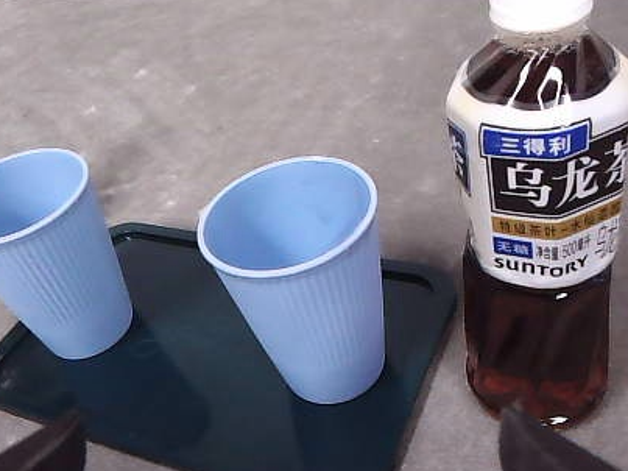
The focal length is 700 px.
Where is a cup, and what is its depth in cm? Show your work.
Location: (66, 259)
Endpoints: (1, 298), (98, 203)
Span in the image = √((98 − 1)² + (298 − 203)²) = 136 px
Actual span ≈ 7.3 cm
Depth = focal length × actual span ÷ span in the image = 700 × 7.3 ÷ 136 = 37.6 cm
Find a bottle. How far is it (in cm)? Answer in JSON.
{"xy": [539, 102], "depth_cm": 21.9}
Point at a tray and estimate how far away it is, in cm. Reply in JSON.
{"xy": [187, 395], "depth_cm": 38.9}
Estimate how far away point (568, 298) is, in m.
0.270
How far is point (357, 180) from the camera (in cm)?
32.2
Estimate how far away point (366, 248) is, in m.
0.303
